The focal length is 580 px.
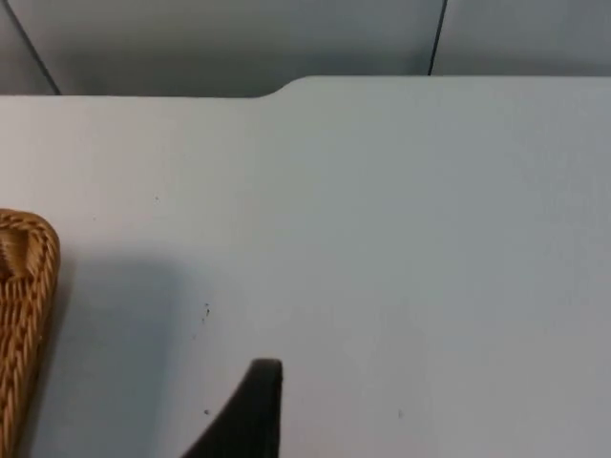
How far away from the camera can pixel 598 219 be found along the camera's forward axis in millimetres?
490

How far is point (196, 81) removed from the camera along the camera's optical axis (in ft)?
2.127

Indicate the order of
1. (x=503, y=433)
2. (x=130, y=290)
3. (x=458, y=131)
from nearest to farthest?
(x=503, y=433)
(x=130, y=290)
(x=458, y=131)

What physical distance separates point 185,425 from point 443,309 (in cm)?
21.1

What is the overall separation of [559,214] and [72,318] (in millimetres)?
408

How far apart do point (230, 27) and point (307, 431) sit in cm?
39.7

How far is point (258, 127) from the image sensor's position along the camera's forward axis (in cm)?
55.5

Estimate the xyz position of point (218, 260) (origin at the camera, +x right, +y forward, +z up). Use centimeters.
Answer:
(-7.2, 48.3, -1.3)

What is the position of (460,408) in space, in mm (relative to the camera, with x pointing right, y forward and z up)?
(111, 416, -116)

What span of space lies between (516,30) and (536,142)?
127 millimetres

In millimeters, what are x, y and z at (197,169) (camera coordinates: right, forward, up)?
(-98, 532, 70)

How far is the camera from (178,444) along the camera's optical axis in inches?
16.20

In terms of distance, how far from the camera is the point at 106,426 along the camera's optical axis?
1.376 ft

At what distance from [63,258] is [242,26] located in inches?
11.18

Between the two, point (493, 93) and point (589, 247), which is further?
point (493, 93)

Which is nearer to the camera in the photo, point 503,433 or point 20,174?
point 503,433

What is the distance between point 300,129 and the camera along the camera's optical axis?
0.552m

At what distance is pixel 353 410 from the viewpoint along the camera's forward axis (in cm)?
41.8

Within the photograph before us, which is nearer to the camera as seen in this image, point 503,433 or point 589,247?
point 503,433

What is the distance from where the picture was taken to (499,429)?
0.408m

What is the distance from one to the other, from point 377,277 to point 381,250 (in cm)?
2.5

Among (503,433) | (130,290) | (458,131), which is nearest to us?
(503,433)

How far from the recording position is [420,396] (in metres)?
0.421
